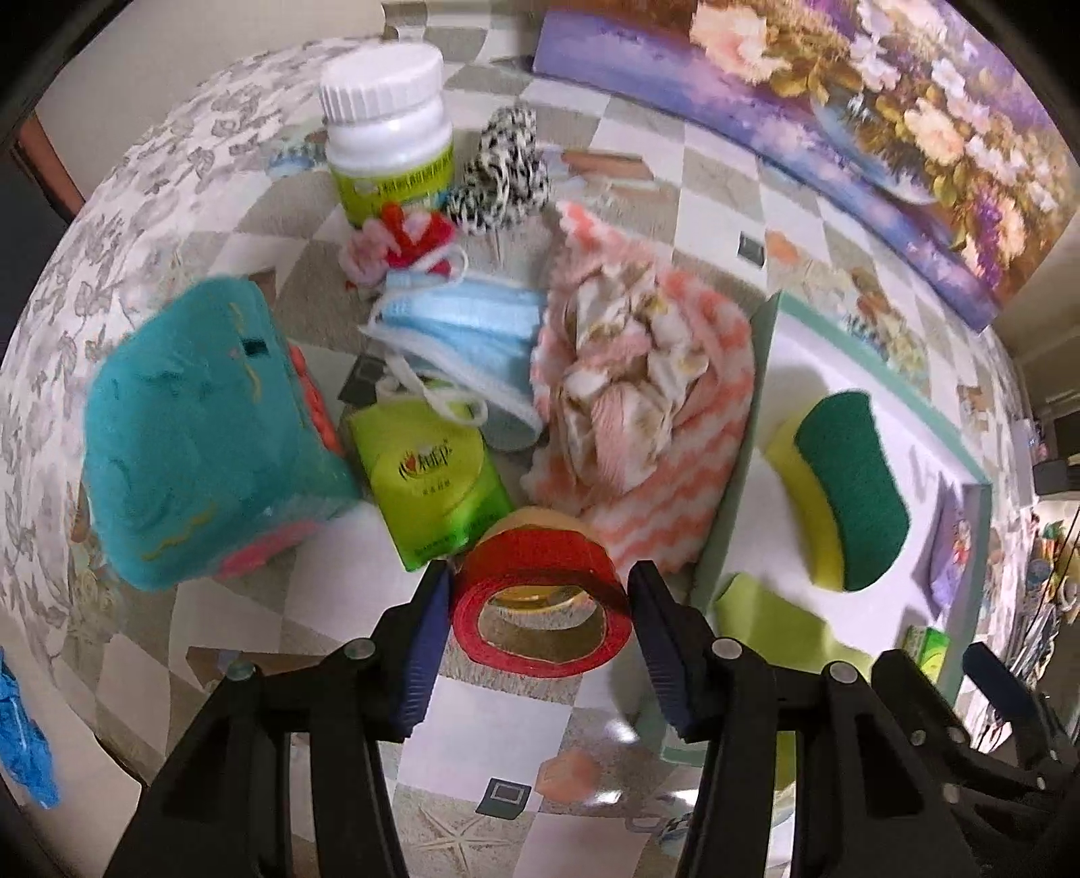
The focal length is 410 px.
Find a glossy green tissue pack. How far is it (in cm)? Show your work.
Position in the image: (439, 483)
Edge pixels: (370, 494), (488, 450)
Span in the image = √((488 − 370)² + (494 − 450)²) = 126 px
Actual span ≈ 4.7 cm
Distance from the camera = focal length × actual span / span in the image = 410 × 4.7 / 126 = 15.3 cm
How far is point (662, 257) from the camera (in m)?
0.206
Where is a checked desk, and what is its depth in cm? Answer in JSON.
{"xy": [473, 777], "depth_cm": 14.5}
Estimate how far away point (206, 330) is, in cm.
8.2
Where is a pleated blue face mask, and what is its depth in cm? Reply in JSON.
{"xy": [466, 338], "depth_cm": 16.2}
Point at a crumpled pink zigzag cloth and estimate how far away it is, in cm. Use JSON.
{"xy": [686, 484], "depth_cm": 16.3}
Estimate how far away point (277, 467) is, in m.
0.084
